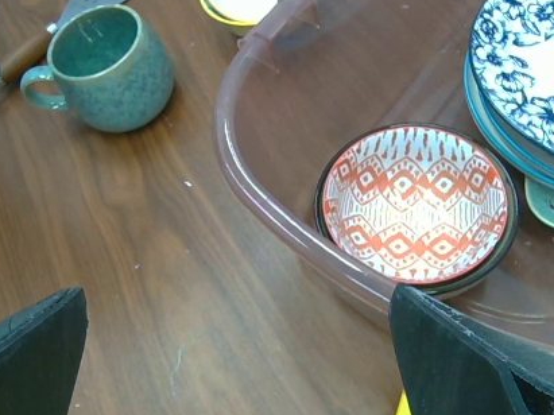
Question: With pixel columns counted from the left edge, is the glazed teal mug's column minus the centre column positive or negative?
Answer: negative

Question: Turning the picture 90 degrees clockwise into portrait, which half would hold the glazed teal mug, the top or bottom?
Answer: top

